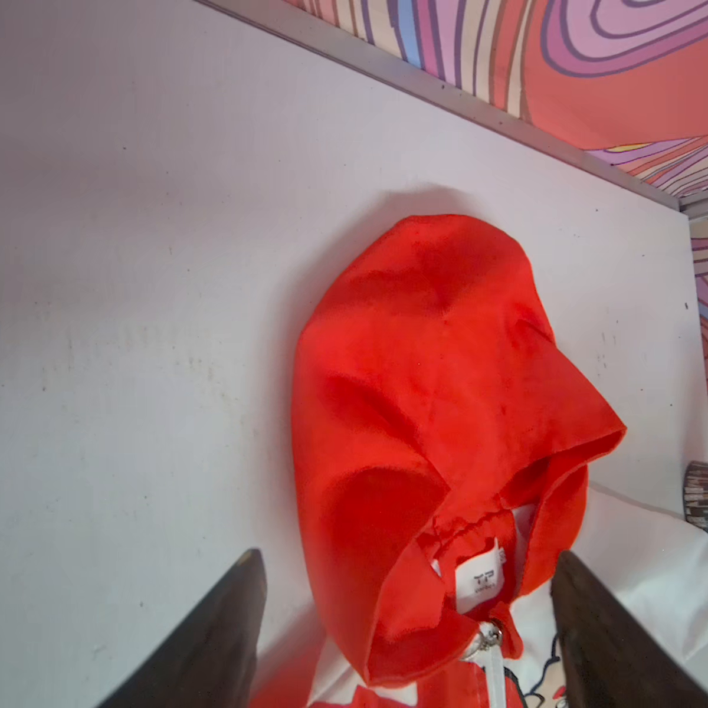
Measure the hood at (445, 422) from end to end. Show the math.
Physical span ≈ 23.2 cm
Endpoints: (393, 227), (499, 624)
Span in pixels = sqrt((499 - 393)^2 + (624 - 227)^2) = 411 px
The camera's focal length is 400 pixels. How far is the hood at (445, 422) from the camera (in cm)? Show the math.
Depth = focal length * physical span / span in pixels = 400 * 23.2 / 411 = 22.6 cm
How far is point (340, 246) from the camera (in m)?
0.220
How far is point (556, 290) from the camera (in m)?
0.350
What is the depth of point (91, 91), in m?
0.155
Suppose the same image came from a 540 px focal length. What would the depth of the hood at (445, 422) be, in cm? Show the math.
Depth = focal length * physical span / span in pixels = 540 * 23.2 / 411 = 30.5 cm
